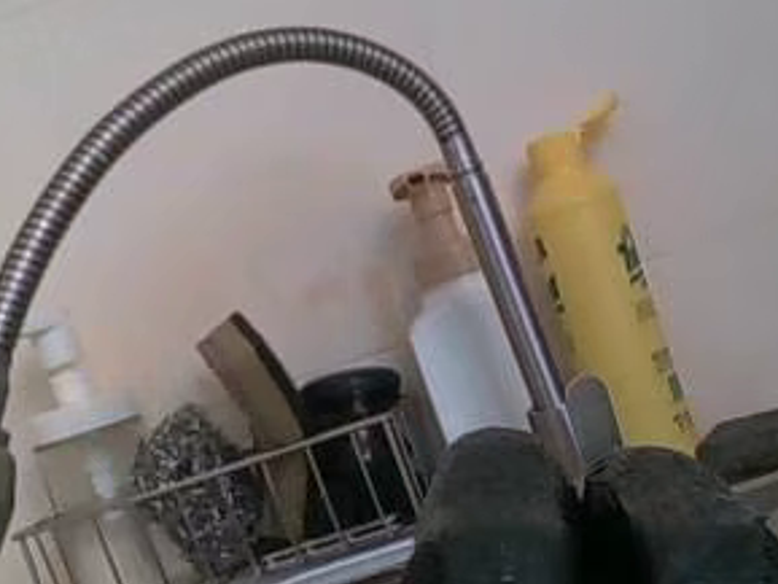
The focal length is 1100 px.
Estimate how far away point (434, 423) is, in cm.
53.5
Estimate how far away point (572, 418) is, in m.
0.453
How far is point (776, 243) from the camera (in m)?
0.561
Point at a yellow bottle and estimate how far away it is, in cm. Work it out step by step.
Position in the image: (588, 248)
Endpoints: (551, 296), (645, 273)
Size in pixels = sqrt((645 - 551)^2 + (296 - 273)^2) = 97 px
Physical size ≈ 4.8 cm
Depth = focal length * physical size / size in pixels = 1100 * 4.8 / 97 = 54.4 cm
